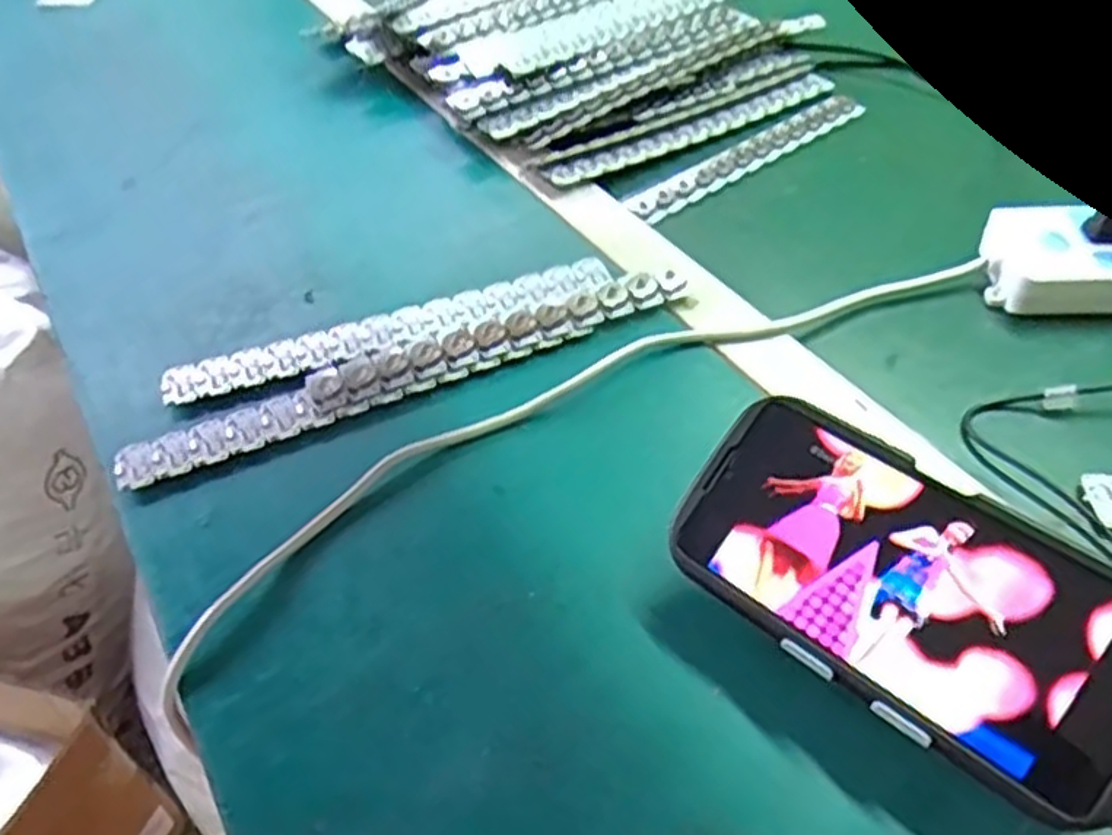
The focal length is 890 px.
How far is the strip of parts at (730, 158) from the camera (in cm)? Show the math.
Edges: (633, 214), (857, 102)
Real size: about 17.4 cm
Size in the image = sqrt((857 - 633)^2 + (214 - 102)^2) = 250 px
Distance = focal length * real size / size in the image = 890 * 17.4 / 250 = 61.9 cm
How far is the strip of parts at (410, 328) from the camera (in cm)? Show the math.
Edges: (159, 391), (609, 271)
Real size: about 25.9 cm
Size in the image = sqrt((609 - 159)^2 + (391 - 271)^2) = 466 px
Distance = focal length * real size / size in the image = 890 * 25.9 / 466 = 49.5 cm
